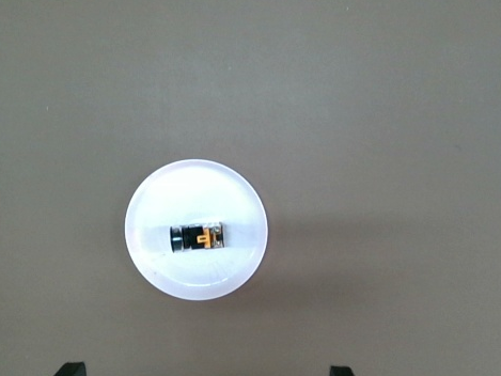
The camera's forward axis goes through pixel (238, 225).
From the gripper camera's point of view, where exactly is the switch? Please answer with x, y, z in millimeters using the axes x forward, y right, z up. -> (518, -49, -16)
